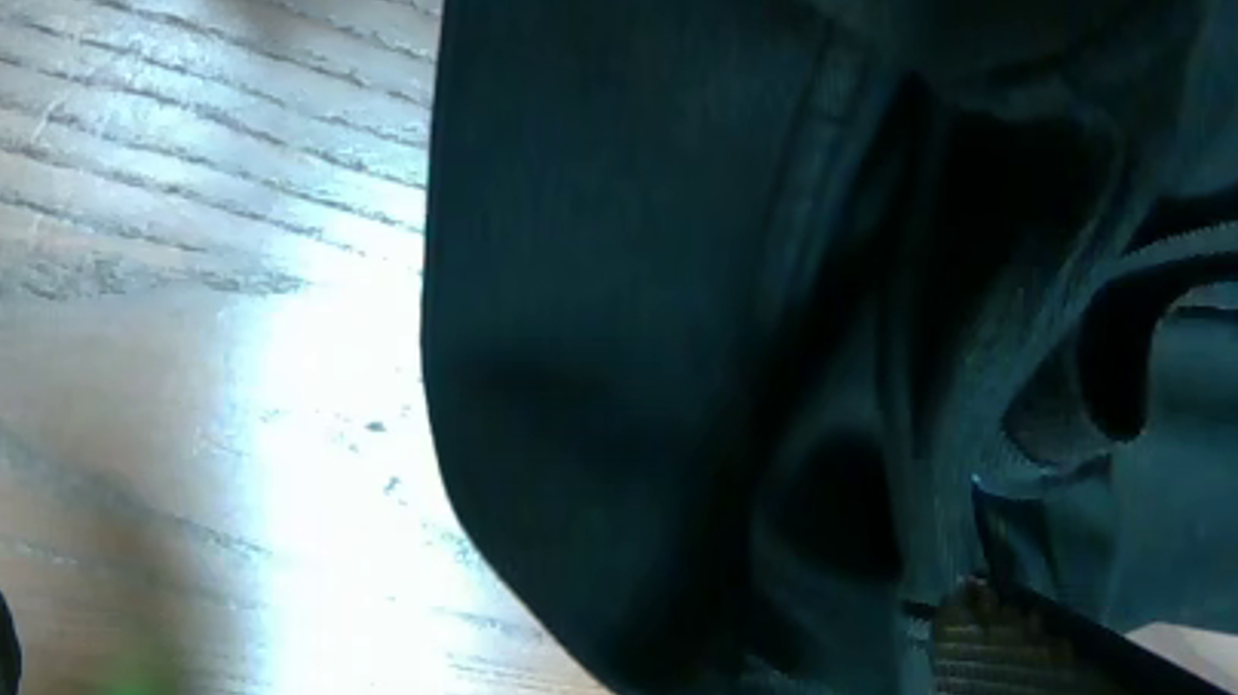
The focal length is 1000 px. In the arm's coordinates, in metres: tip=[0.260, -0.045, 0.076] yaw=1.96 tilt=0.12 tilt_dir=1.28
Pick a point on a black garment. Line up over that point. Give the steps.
Black garment: pixel (942, 185)
Spot straight below the gripper: (425, 214)
Offset right in the image ≈ 0.080 m
Offset up in the image ≈ 0.013 m
Image right, in the arm's axes = (cos(yaw), sin(yaw)) = (cos(1.96), sin(1.96)) = (-0.379, 0.925)
Image up, in the arm's axes = (-sin(yaw), cos(yaw)) = (-0.925, -0.379)
Move = offset right × image right + offset up × image up = 0.080 × (-0.379, 0.925) + 0.013 × (-0.925, -0.379) = (-0.042, 0.069) m
Target = tip + move = (0.260, -0.045) + (-0.042, 0.069) = (0.218, 0.024) m
Length of the move = √((-0.042)² + 0.069²) = 0.081 m
Lined up already (within 0.02 m)? 0.081 ≥ 0.02, so no
